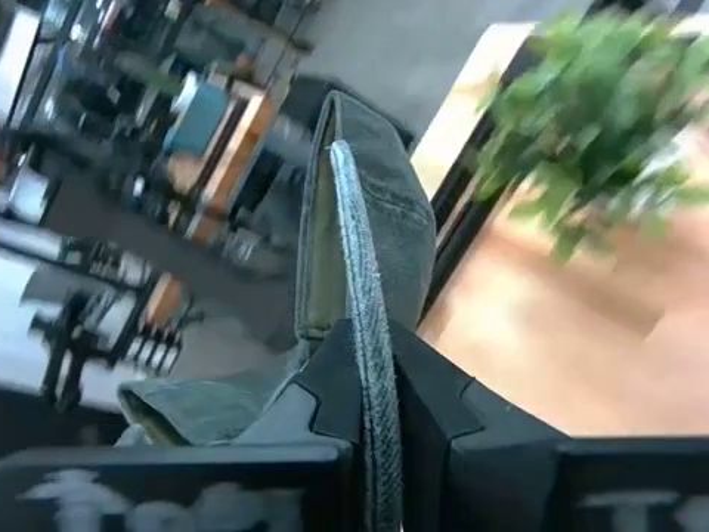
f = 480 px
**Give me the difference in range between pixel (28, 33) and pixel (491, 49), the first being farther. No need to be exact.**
Roughly 2990 millimetres

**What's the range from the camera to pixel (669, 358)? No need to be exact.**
Roughly 336 millimetres

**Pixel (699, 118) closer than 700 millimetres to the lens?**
Yes

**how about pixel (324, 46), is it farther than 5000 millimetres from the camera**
No

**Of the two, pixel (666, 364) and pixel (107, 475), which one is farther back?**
Pixel (666, 364)

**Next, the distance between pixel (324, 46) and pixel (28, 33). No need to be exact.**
Roughly 2314 millimetres

